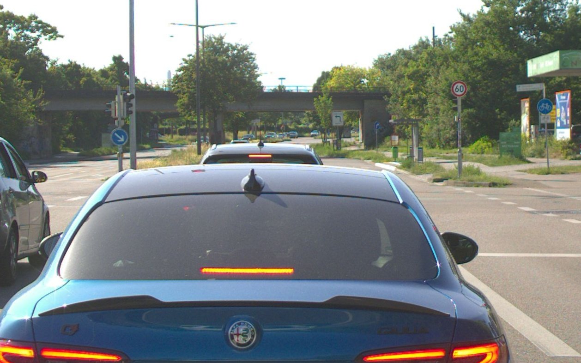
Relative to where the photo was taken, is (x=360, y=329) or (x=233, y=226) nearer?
(x=360, y=329)

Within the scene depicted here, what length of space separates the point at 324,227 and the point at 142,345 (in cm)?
89

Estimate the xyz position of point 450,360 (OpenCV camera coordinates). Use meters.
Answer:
(0.48, 0.53, 4.73)

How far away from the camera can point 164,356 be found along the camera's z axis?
4.60m

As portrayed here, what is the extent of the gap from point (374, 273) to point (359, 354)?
52 centimetres

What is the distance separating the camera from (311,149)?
51.9 feet

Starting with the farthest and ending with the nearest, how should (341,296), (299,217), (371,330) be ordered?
(299,217)
(341,296)
(371,330)

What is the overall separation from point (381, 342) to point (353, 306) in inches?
8.0

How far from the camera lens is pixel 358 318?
4578mm

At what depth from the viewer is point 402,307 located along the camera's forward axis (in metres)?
4.80

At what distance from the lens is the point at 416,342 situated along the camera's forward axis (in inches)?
183

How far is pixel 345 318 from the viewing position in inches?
181

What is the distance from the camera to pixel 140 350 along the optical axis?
4.60 meters

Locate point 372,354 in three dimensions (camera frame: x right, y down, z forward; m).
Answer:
(0.24, 0.50, 4.60)

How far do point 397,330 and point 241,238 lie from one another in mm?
537

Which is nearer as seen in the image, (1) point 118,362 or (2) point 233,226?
(1) point 118,362

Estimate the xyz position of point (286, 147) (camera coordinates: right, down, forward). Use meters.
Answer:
(-0.04, -0.34, 15.89)

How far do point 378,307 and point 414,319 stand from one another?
0.12 meters

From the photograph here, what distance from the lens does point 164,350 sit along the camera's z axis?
15.1ft

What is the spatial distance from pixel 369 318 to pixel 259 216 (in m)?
0.52

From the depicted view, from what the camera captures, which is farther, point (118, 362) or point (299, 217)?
point (299, 217)

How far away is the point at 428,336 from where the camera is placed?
4650 millimetres

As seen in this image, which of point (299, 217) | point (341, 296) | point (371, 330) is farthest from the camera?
point (299, 217)
